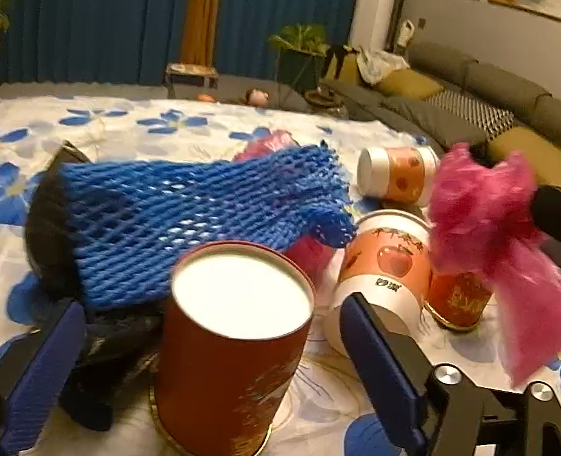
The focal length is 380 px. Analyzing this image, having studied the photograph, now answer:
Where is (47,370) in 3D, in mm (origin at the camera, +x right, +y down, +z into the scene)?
(-54, 36, 71)

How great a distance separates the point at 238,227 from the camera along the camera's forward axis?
0.680 ft

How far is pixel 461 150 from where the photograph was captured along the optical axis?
0.517 feet

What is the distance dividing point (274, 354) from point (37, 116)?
0.479 metres

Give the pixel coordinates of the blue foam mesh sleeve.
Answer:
[193, 213]

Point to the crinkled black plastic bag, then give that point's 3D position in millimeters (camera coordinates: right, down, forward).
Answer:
(111, 365), at (-69, 60, 139)

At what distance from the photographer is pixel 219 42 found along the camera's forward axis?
2.914 meters

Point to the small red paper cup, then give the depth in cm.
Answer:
(459, 298), 25.3 cm

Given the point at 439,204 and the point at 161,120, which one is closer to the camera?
the point at 439,204

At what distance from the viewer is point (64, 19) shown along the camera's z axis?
7.622ft

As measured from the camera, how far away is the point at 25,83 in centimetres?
247.2

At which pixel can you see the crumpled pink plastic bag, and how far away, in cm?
[494, 237], 13.5 cm

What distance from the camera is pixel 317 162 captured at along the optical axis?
0.241 meters

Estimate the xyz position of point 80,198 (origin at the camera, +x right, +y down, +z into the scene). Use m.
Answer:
(-0.095, -0.013, 0.158)

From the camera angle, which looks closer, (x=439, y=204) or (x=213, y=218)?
(x=439, y=204)

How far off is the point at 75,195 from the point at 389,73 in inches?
107.72

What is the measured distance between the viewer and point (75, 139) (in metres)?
0.374

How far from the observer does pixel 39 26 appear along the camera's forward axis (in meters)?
2.267

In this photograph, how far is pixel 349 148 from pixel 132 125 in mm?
313

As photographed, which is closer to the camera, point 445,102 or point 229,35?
point 445,102

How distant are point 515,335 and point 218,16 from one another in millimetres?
3287
